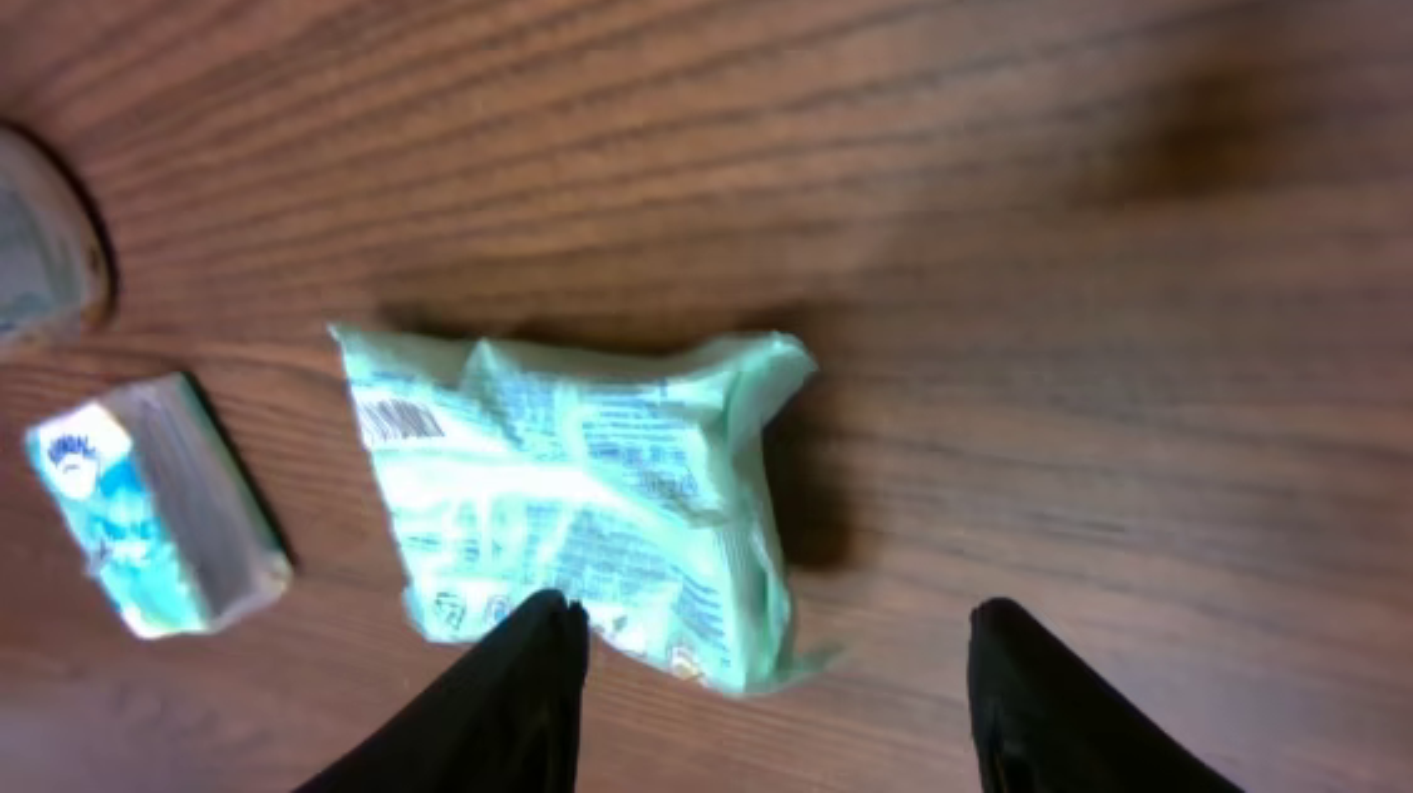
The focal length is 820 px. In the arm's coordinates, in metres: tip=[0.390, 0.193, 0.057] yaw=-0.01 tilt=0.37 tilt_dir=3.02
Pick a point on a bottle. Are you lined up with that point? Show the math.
Bottle: pixel (53, 254)
Going straight down, the gripper lands at: (925, 400)
Error right in the picture ≈ -0.239 m
Error up in the picture ≈ 0.007 m
Picture right, in the arm's axes = (cos(yaw), sin(yaw)) = (cos(-0.01), sin(-0.01)) = (1.000, -0.010)
Picture up, in the arm's axes = (-sin(yaw), cos(yaw)) = (0.010, 1.000)
Move = error right · picture right + error up · picture up = -0.239 · (1.000, -0.010) + 0.007 · (0.010, 1.000) = (-0.239, 0.009) m
Goal = tip + move = (0.390, 0.193) + (-0.239, 0.009) = (0.151, 0.202) m
Distance to move = √((-0.239)² + 0.009²) = 0.239 m
Lined up (within 0.02 m)? 0.239 ≥ 0.02, so no
